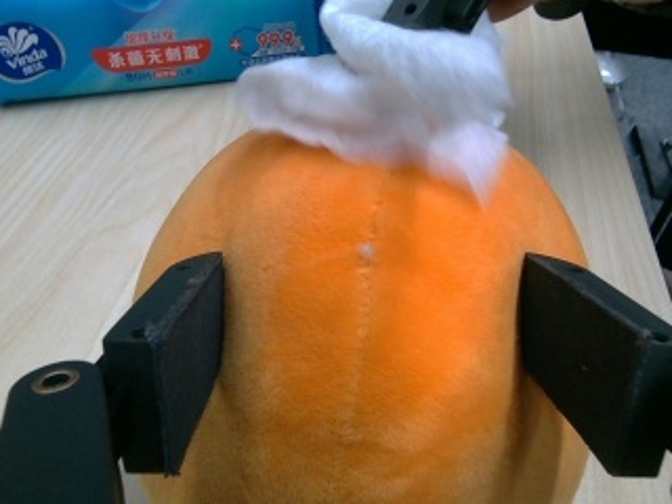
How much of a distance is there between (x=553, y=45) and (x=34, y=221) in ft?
1.115

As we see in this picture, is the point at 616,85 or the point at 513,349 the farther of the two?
the point at 616,85

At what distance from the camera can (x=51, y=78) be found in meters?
0.238

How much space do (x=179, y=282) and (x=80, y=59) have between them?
0.707 feet

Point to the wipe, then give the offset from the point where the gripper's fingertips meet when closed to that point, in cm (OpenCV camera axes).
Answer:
(391, 89), offset (0.3, -4.1, -1.9)

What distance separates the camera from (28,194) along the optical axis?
213 millimetres

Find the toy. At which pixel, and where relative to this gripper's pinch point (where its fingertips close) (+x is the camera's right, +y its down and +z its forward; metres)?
(370, 347), offset (-0.003, 0.009, -0.036)

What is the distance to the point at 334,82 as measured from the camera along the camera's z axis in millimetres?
98

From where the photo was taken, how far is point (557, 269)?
0.084m

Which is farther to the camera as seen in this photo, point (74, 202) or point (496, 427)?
point (74, 202)

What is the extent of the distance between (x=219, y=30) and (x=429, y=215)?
0.212 meters

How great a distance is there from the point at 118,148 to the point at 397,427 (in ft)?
0.715

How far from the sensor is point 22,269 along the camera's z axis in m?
0.189

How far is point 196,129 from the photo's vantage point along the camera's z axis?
247 mm

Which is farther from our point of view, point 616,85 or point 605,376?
point 616,85

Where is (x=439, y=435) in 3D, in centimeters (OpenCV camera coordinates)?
(1.7, 3.0, 7.6)

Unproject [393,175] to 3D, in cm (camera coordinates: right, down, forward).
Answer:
(1.1, -1.5, 8.7)

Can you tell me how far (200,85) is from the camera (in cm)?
27.0

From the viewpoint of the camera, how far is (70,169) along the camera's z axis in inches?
8.83
